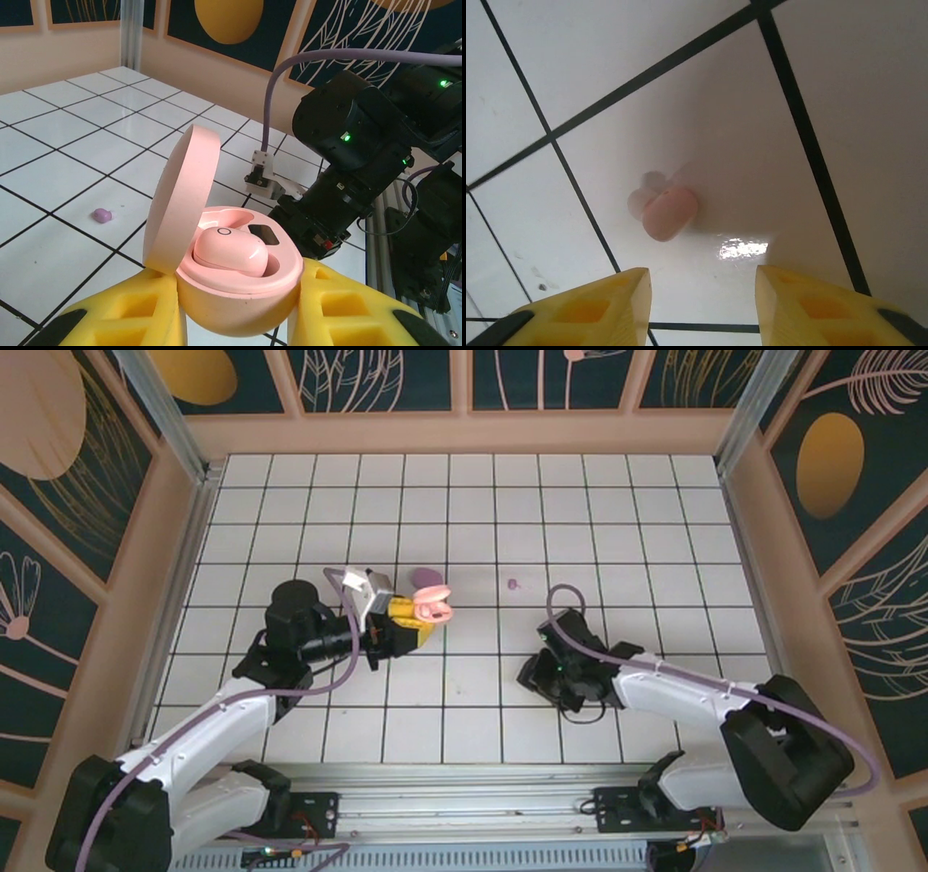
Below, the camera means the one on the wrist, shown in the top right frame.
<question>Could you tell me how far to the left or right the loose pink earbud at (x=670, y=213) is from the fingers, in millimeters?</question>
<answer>left: 11 millimeters</answer>
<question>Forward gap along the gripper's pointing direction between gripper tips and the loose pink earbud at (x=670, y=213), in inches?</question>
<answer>0.4 inches</answer>
